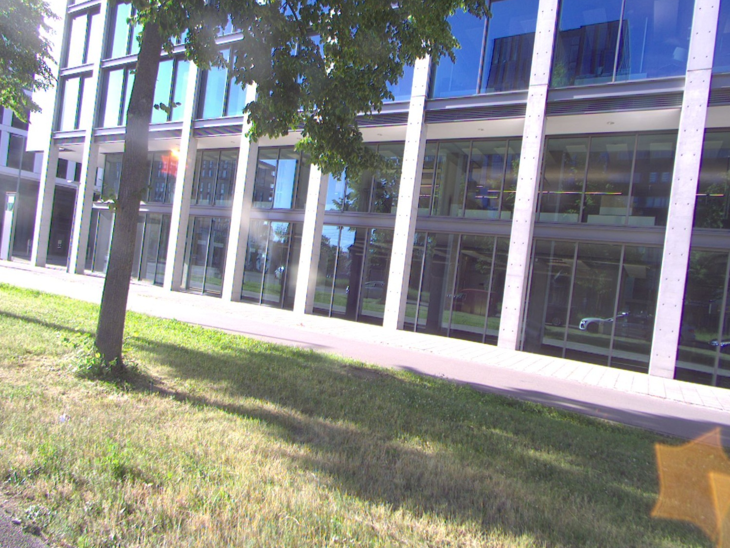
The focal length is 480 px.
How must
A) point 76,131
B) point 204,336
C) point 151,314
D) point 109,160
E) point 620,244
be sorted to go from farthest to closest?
point 109,160, point 76,131, point 620,244, point 151,314, point 204,336

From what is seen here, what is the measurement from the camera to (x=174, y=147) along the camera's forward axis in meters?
23.7

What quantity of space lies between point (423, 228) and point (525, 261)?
447 cm

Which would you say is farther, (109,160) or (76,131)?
(109,160)

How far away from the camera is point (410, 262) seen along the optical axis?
622 inches

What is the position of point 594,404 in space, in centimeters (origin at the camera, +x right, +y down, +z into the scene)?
(377, 207, 789)

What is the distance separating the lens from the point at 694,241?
13091 millimetres

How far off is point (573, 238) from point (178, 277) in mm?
16180

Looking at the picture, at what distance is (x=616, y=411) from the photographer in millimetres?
7587

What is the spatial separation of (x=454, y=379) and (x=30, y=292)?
1289cm

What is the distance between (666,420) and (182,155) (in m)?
20.2

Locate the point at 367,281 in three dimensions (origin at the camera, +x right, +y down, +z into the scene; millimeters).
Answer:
(91, 256, 18375)

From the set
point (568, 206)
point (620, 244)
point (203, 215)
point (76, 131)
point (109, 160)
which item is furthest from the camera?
point (109, 160)

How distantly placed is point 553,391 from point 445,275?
8.58 metres

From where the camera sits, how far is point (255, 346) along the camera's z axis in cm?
981

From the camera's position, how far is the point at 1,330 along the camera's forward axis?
7.08m

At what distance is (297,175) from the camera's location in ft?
67.0

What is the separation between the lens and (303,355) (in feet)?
29.5

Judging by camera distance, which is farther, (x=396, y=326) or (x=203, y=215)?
(x=203, y=215)

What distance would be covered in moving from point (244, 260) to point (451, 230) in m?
8.50

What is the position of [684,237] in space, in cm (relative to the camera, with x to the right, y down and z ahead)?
(770, -84, 1167)

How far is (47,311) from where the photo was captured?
9753mm

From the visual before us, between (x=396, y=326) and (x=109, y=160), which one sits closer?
(x=396, y=326)
